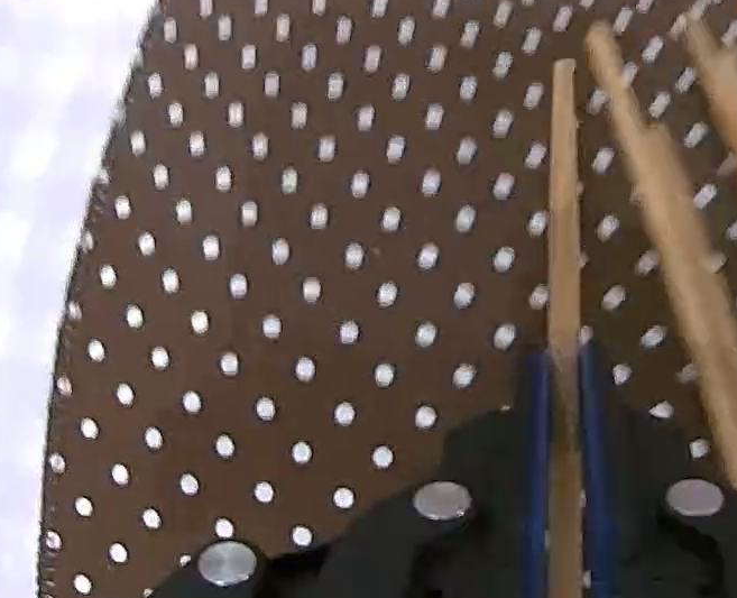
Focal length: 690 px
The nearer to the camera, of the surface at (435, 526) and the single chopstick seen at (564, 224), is the surface at (435, 526).
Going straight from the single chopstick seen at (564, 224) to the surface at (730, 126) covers 5.6 cm.
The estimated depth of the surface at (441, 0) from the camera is 17.1 cm.
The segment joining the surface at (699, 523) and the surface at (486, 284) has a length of 8.8 cm.
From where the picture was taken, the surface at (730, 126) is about 15.5 cm away.
